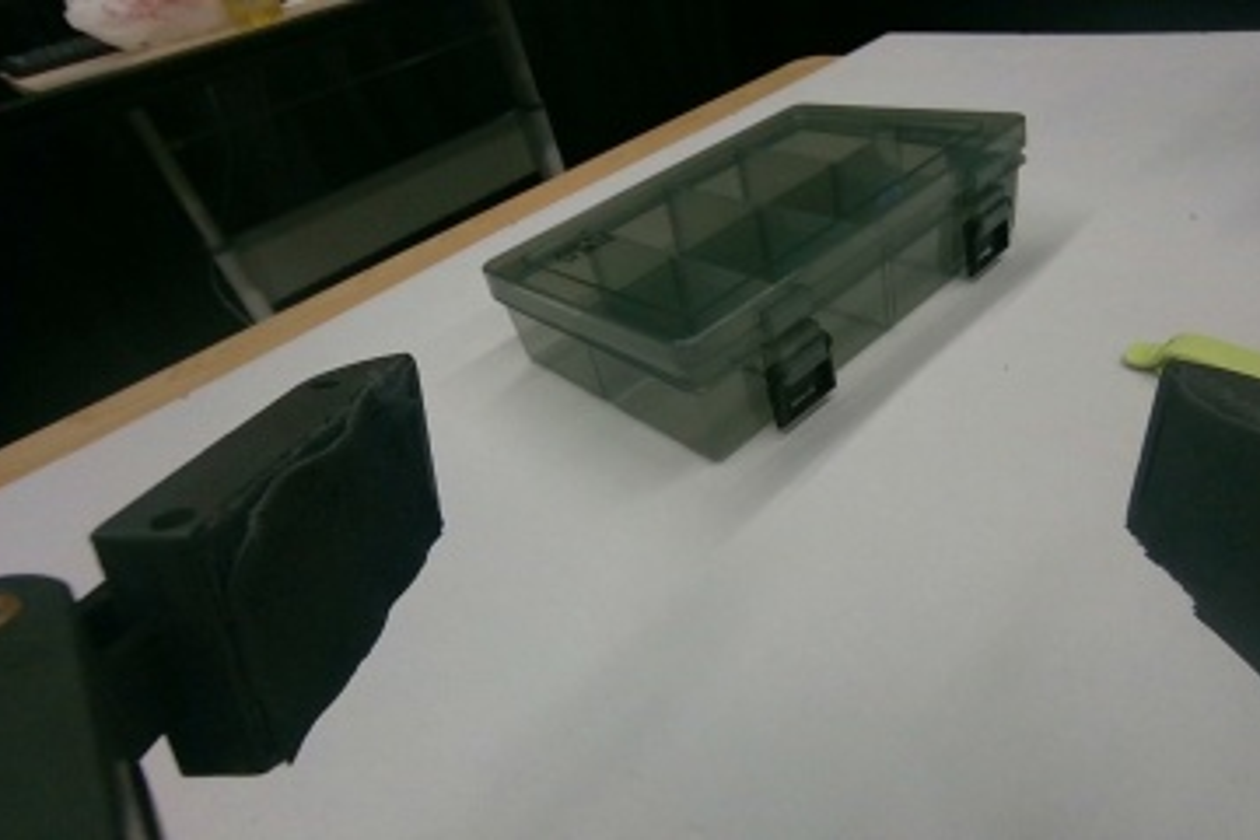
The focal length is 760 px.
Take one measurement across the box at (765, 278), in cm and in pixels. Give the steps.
Physical span ≈ 20.8 cm
Edges: (572, 377), (1021, 148)
Span in pixels = √((1021 - 572)² + (377 - 148)²) = 504 px
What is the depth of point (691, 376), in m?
0.23
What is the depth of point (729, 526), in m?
0.23
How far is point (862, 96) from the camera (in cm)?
54.9
